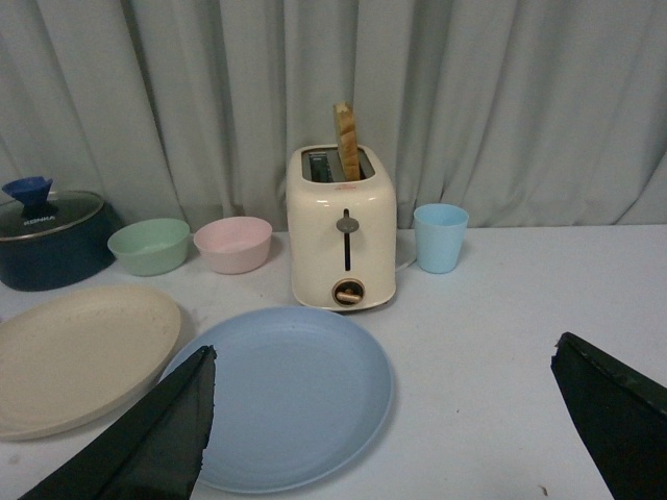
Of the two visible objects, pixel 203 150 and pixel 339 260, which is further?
pixel 203 150

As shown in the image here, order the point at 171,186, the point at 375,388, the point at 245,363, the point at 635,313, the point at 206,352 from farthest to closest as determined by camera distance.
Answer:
1. the point at 171,186
2. the point at 635,313
3. the point at 245,363
4. the point at 375,388
5. the point at 206,352

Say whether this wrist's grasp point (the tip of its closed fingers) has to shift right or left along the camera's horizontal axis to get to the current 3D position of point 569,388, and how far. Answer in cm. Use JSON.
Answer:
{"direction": "right", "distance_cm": 4.6}

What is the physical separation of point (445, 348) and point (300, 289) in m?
0.186

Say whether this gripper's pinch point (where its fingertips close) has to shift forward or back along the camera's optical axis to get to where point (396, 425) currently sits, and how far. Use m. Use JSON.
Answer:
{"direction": "forward", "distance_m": 0.286}

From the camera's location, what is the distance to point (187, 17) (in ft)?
1.717

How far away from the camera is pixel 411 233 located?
709 millimetres

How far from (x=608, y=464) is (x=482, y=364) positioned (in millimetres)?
390

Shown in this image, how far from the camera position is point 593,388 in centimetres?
8.5

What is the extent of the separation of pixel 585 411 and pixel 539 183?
66.1cm

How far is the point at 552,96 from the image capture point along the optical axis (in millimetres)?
588

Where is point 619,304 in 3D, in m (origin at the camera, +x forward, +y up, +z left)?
(0.536, -0.065, -0.372)

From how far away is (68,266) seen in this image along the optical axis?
0.591m

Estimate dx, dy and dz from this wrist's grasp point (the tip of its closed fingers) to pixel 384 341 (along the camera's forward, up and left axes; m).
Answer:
(0.387, -0.079, -0.050)

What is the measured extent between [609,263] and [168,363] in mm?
629

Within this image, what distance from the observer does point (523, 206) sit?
695 mm

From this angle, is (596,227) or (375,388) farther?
(596,227)

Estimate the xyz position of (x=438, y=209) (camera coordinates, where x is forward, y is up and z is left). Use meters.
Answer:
(0.621, 0.067, -0.155)

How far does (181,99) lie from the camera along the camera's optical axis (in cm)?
59.9

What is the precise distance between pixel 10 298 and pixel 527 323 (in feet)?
2.302

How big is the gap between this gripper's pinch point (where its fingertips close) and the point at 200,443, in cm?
4.3

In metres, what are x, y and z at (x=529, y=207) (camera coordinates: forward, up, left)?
(0.698, 0.080, -0.330)

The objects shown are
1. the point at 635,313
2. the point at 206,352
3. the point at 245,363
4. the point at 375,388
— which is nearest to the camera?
the point at 206,352

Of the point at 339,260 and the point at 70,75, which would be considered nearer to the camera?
the point at 339,260

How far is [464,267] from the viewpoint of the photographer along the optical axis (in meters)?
0.619

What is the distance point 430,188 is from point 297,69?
27.1 cm

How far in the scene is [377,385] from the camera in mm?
407
